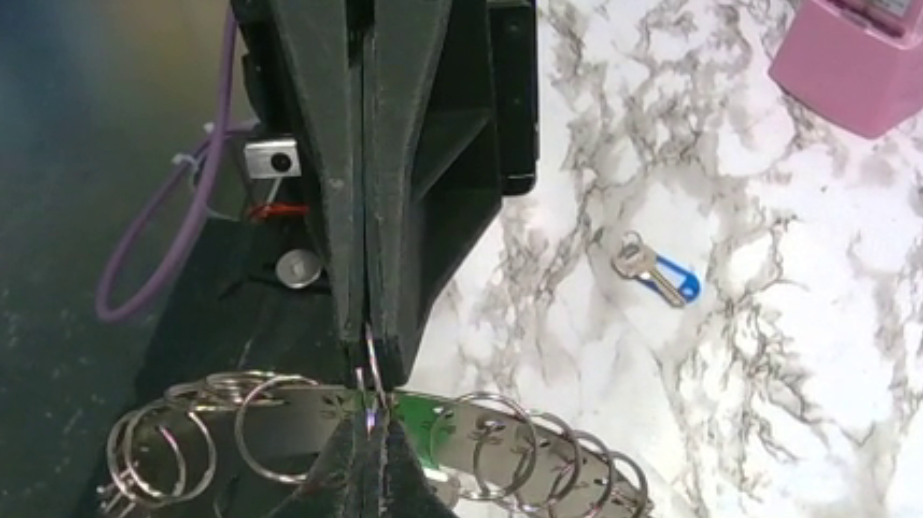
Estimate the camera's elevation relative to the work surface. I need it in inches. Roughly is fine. Approx. 16 inches
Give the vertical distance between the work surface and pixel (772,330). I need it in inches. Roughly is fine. Approx. 0 inches
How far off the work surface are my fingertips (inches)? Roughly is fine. Approx. 11 inches
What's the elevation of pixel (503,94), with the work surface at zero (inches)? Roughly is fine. Approx. 11 inches
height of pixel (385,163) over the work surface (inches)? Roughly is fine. Approx. 12 inches
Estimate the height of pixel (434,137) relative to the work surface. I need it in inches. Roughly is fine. Approx. 11 inches
